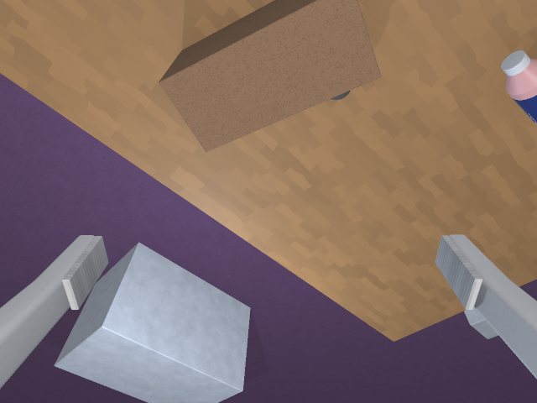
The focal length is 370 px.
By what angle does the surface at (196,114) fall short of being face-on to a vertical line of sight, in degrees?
About 0 degrees

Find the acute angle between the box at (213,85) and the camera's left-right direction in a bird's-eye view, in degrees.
About 26 degrees

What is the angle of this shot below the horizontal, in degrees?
About 51 degrees

